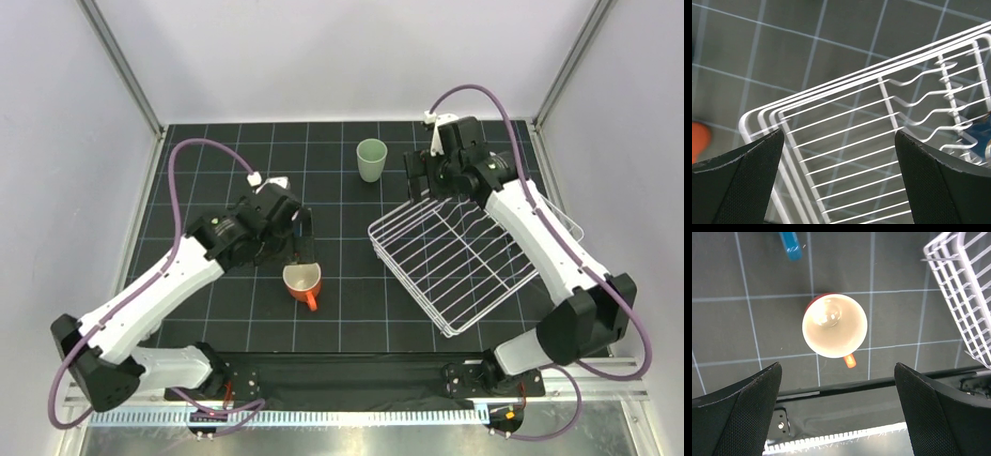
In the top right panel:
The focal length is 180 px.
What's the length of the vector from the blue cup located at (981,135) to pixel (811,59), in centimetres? 31.8 centimetres
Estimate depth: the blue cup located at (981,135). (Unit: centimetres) 29.2 centimetres
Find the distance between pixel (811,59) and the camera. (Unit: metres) 0.344 metres
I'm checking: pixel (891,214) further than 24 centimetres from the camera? yes
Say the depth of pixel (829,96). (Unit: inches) 13.8 inches
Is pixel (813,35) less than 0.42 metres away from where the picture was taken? yes
